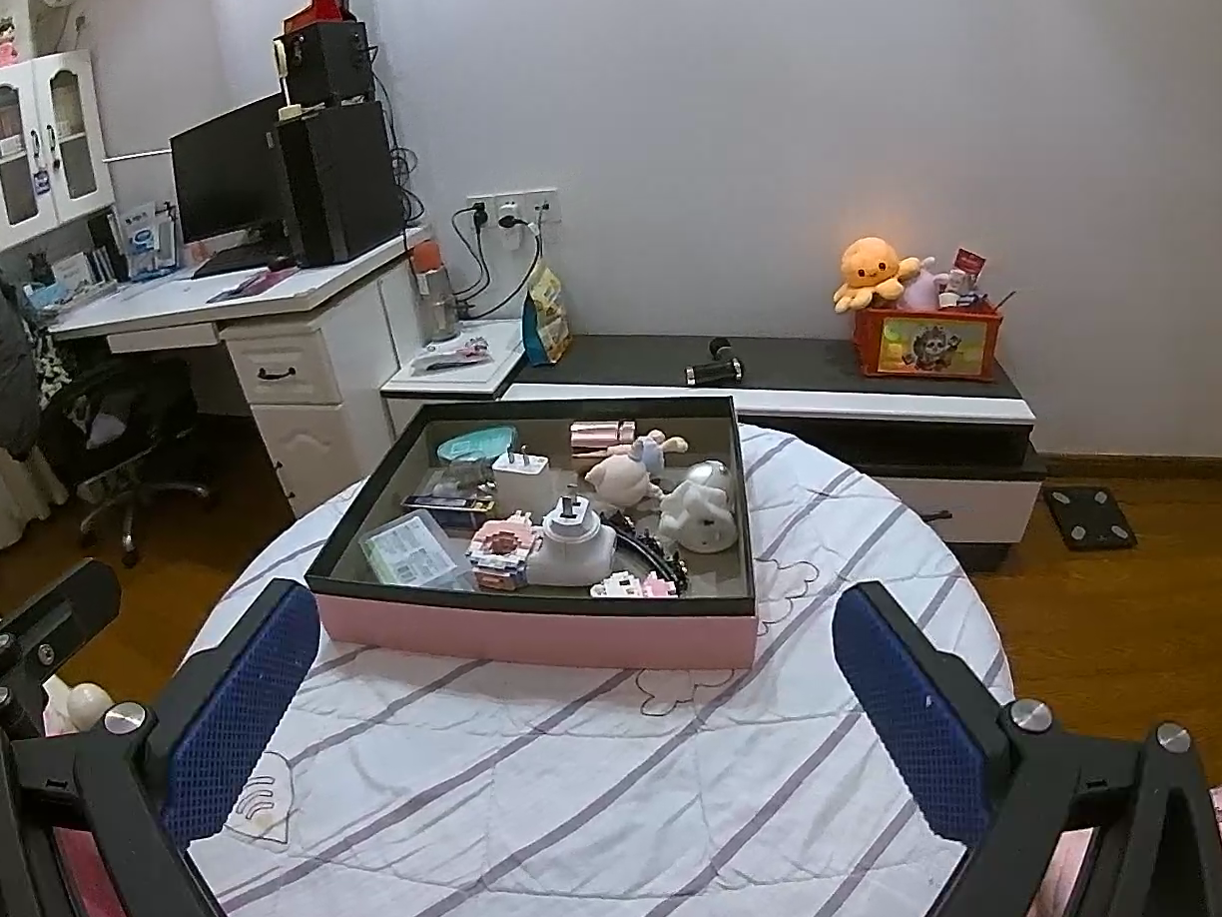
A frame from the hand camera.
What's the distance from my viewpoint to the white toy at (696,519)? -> ~16.0 in
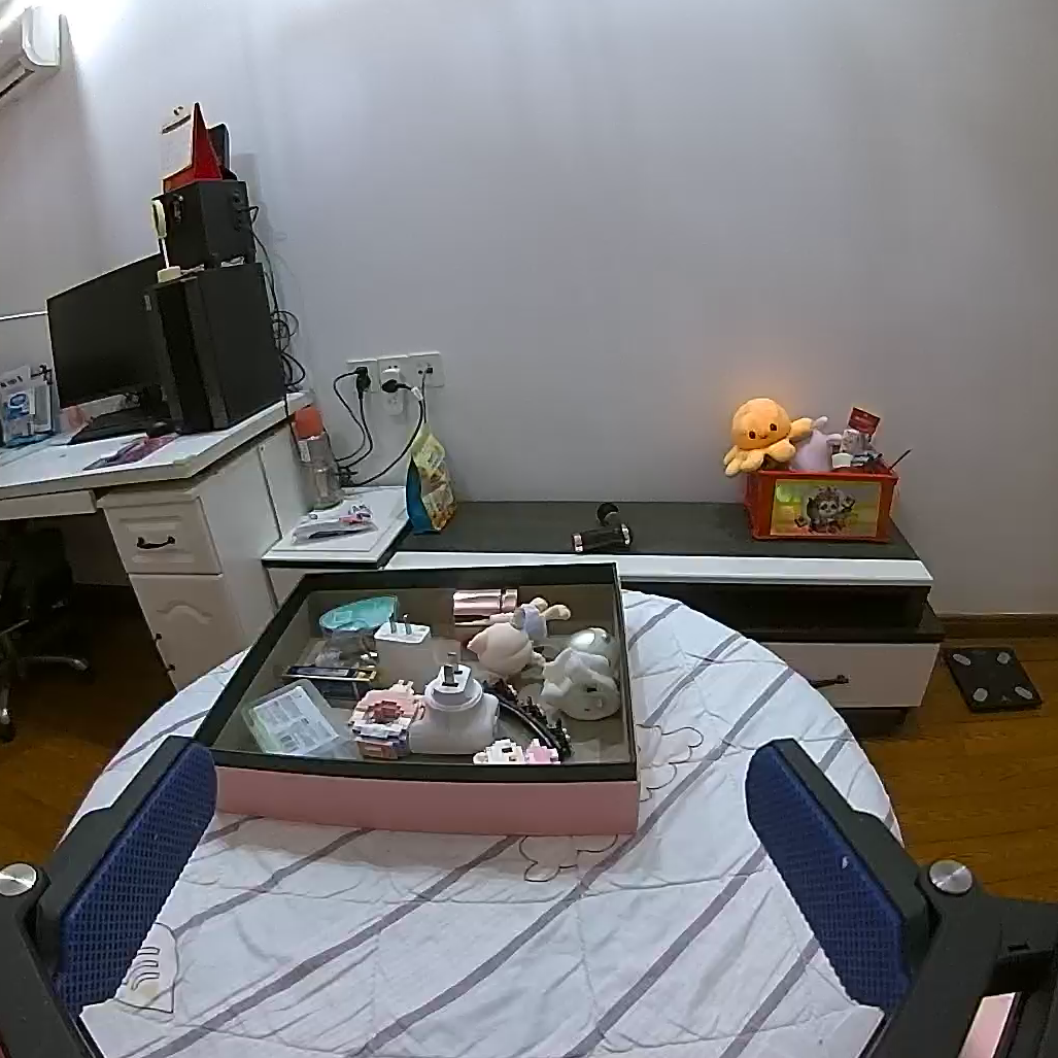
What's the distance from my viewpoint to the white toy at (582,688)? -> ~16.5 in
